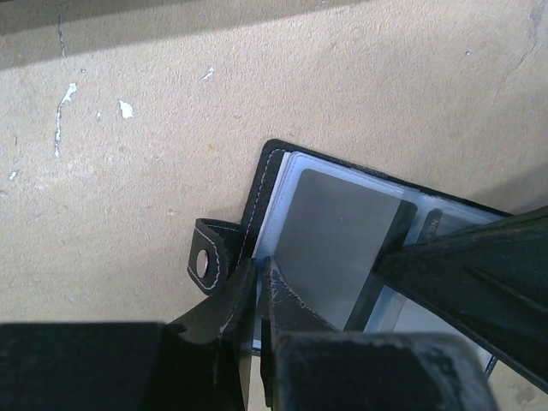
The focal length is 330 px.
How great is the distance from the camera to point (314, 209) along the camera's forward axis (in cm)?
14.9

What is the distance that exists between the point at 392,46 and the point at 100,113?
127 millimetres

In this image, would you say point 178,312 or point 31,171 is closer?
point 31,171

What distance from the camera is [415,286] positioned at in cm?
14.1

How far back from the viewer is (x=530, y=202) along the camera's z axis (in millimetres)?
173

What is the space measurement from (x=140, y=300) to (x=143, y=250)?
0.98 inches

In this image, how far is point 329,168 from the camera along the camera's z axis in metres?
0.147

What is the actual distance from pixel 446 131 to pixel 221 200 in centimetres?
11.1

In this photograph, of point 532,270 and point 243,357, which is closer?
point 243,357

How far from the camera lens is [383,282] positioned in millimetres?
161

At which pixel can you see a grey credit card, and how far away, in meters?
(342, 227), 0.152 meters

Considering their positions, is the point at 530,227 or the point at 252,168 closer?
the point at 530,227

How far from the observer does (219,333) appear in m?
0.068

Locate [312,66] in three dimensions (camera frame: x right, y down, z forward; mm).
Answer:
(15, -61, 142)

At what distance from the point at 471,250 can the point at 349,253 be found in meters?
0.050

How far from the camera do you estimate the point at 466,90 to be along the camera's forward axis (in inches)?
6.09

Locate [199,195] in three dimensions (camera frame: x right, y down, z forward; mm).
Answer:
(-35, -6, 147)

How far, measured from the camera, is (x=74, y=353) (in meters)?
0.031
